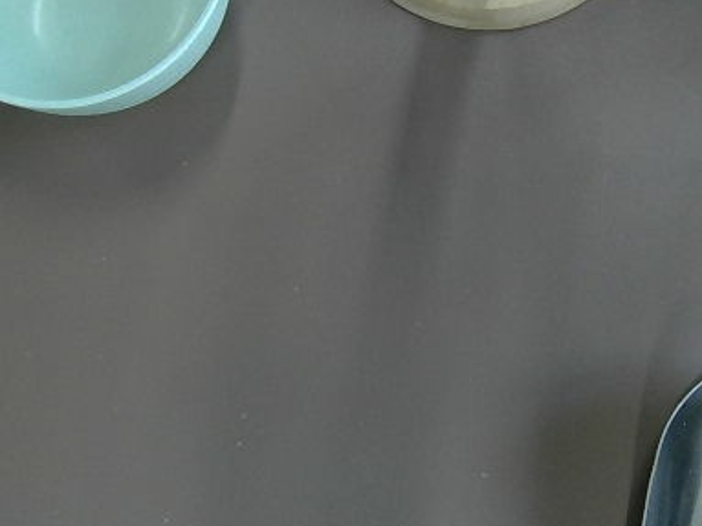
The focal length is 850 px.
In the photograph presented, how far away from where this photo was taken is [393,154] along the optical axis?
0.38 meters

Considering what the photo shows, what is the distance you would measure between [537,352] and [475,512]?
7.2 centimetres

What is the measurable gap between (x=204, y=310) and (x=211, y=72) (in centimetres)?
10.9

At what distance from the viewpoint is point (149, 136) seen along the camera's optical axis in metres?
0.39

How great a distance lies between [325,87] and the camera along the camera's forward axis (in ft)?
1.27

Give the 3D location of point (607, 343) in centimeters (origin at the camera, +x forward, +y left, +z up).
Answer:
(35.5, -10.9, -3.4)

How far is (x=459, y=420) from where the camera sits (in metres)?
0.36

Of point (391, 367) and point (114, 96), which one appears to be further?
point (391, 367)

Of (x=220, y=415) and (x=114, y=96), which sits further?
(x=220, y=415)

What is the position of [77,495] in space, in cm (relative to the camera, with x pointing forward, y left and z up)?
(37.2, 11.7, -10.0)

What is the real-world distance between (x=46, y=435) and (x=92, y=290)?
0.07 meters

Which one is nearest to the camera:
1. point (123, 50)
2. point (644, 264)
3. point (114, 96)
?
point (114, 96)

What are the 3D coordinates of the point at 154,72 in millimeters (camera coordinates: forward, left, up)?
(334, 75, 73)

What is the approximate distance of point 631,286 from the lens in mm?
357

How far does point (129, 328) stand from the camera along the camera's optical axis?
14.97 inches

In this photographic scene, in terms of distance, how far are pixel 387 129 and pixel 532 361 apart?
0.12m

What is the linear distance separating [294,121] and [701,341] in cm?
20.2

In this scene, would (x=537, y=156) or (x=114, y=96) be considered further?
(x=537, y=156)

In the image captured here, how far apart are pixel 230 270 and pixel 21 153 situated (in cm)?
11.2

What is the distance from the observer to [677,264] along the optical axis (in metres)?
0.36

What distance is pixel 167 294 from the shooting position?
1.249 feet

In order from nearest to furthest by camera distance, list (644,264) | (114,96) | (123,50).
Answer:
(114,96), (644,264), (123,50)

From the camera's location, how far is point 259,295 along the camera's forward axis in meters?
0.38
